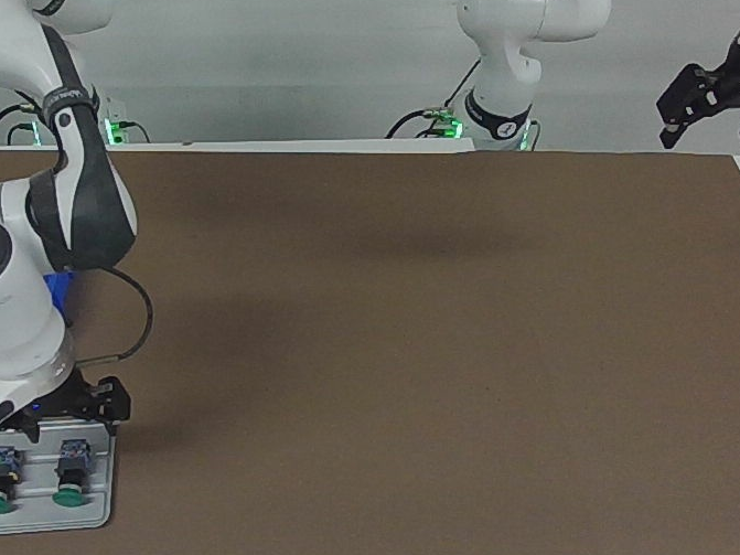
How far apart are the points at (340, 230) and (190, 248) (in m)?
0.252
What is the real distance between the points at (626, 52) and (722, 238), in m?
0.919
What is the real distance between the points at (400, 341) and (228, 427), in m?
0.288
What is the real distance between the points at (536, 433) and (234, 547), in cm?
43.5
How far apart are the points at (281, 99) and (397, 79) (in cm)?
33.0
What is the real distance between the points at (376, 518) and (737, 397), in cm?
55.7
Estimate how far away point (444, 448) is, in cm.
91.9
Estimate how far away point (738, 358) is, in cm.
101.1
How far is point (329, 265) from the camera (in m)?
1.098
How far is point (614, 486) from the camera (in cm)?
88.8
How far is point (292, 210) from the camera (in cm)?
116.4
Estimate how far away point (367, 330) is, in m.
1.023
